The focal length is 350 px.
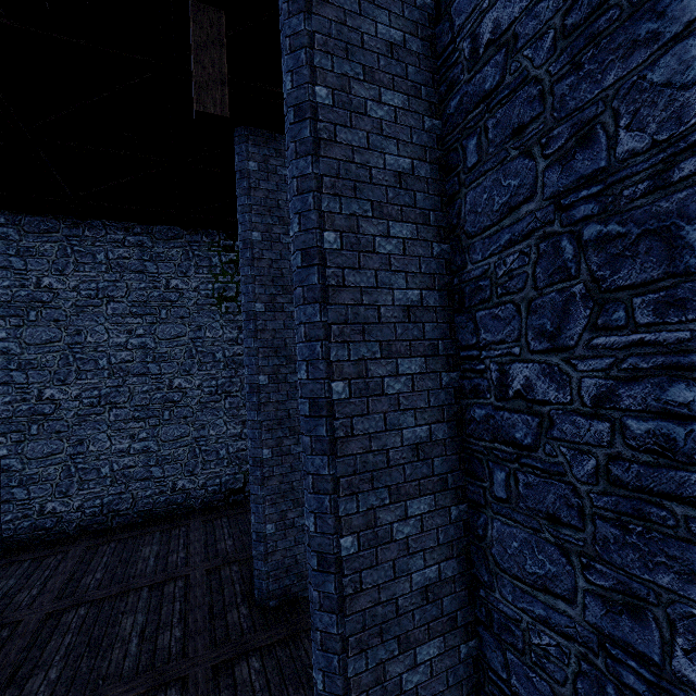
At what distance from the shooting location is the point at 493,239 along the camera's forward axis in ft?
11.6

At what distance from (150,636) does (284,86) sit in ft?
29.5

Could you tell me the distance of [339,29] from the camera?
3.68 meters

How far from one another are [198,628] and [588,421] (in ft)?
24.8

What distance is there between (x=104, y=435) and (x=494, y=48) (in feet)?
43.6

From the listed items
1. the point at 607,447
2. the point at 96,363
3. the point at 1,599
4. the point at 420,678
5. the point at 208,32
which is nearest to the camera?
the point at 607,447

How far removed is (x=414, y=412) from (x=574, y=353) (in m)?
1.60

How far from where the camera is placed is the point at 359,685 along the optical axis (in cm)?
333

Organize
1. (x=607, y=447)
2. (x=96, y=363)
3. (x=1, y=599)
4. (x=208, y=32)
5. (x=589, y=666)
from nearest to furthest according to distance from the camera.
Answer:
(x=607, y=447), (x=589, y=666), (x=208, y=32), (x=1, y=599), (x=96, y=363)

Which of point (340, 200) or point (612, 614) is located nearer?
point (612, 614)

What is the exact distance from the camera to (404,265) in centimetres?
383

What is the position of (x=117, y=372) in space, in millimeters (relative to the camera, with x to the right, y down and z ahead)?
(-7508, 799, 11359)

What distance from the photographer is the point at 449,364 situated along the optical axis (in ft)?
13.1

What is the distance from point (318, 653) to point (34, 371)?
1182cm

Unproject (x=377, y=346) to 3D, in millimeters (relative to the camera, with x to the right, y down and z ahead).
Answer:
(313, -17, 3637)

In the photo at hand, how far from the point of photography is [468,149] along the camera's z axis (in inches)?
149

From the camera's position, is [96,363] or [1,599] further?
[96,363]

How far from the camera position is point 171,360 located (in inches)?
473

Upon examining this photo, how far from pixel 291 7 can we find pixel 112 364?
11215 mm

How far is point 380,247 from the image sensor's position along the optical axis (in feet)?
12.2

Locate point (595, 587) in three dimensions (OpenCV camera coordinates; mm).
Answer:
(1941, 1881, 2730)

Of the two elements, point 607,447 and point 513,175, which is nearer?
point 607,447

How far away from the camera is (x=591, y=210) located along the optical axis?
2.66 meters
